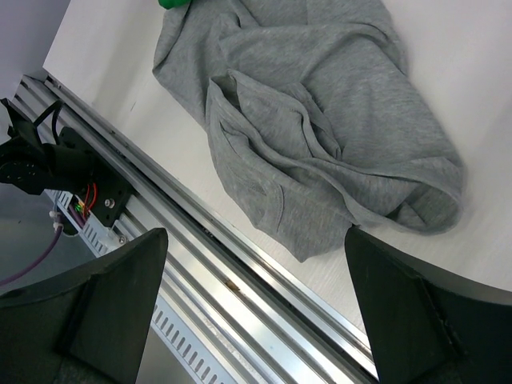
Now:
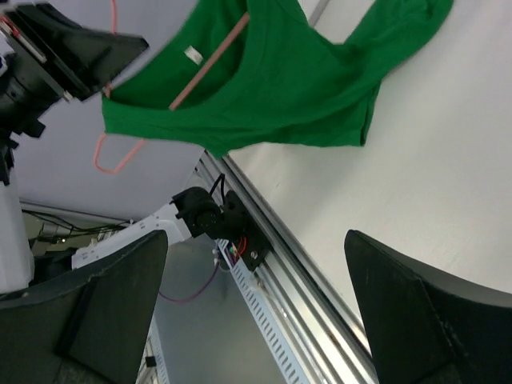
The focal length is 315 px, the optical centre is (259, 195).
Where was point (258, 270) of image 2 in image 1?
[118, 223]
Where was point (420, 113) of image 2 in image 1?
out of view
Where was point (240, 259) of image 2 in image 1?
[91, 215]
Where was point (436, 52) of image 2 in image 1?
out of view
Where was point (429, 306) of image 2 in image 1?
on the gripper
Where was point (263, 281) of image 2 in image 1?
[127, 236]
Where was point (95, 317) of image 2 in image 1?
on the gripper
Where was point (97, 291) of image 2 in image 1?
on the gripper
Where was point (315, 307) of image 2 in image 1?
[202, 252]
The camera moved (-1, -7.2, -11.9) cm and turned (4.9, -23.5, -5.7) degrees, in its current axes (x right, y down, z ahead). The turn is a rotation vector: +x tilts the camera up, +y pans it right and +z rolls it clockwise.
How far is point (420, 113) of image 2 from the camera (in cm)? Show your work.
Match in image 1: out of view, so can't triangulate
Depth by eye ≈ 41.8 cm
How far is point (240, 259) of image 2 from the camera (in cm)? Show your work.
Match in image 1: (91, 215)
Lens distortion: small
With the camera's turn undone = (91, 215) rotated by (-4.9, 23.5, 5.7) degrees = (231, 230)
Disparity in y = 230 − 259 = -29 px
Pixels from centre = 230 − 195 = 35 px
Depth = (focal length × move down − pixels from centre × move ahead) ÷ disparity = (315 × (-7.2) − 35 × (-11.9)) ÷ (-29) = (-2268 − (-416.5)) ÷ (-29) = -1851.5 ÷ (-29) = 63.8 cm
